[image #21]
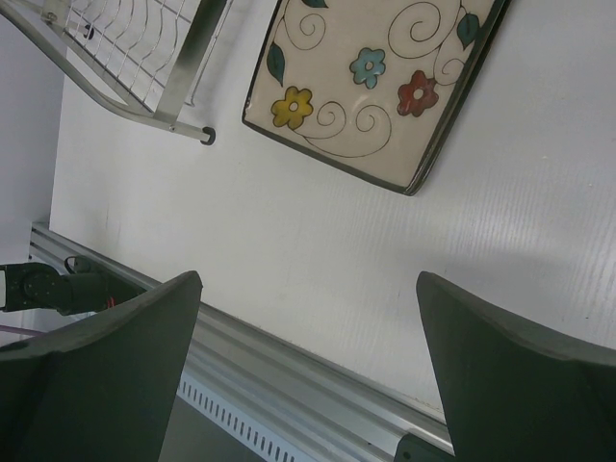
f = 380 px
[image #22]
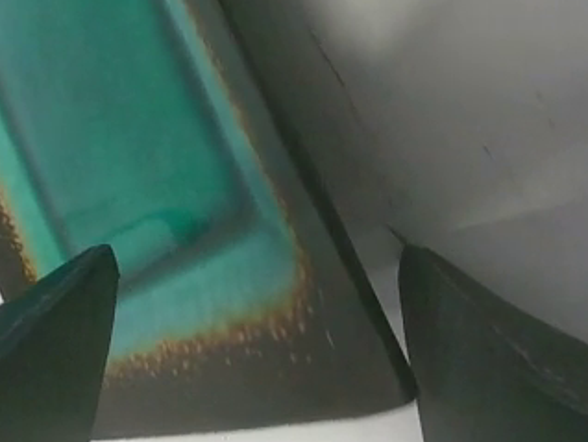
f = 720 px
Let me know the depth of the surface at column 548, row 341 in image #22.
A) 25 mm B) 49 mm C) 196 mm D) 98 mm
D
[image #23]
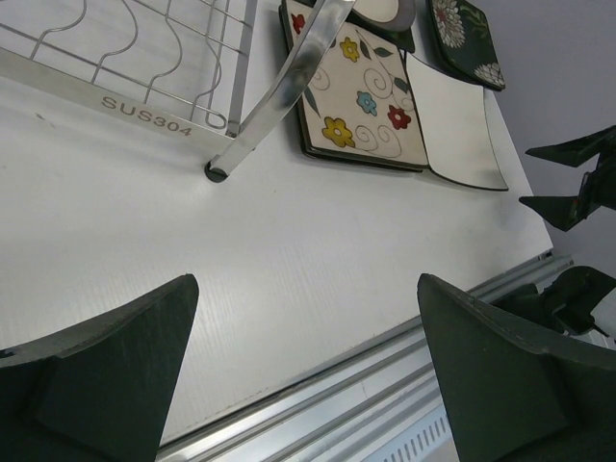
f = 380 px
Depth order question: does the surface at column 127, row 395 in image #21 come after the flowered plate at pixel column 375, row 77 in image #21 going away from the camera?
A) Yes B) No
B
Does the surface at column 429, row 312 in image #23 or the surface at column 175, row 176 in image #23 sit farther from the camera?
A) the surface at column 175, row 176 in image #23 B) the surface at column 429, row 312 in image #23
A
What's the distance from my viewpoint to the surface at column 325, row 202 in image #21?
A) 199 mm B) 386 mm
B
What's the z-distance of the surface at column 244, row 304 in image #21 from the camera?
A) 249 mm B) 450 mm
B
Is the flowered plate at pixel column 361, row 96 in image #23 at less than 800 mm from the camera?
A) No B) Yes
B
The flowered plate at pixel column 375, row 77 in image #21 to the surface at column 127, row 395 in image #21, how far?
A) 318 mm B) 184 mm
A
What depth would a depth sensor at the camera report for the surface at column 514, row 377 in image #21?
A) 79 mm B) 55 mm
A
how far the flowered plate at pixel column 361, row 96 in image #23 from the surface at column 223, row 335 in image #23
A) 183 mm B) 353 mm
B
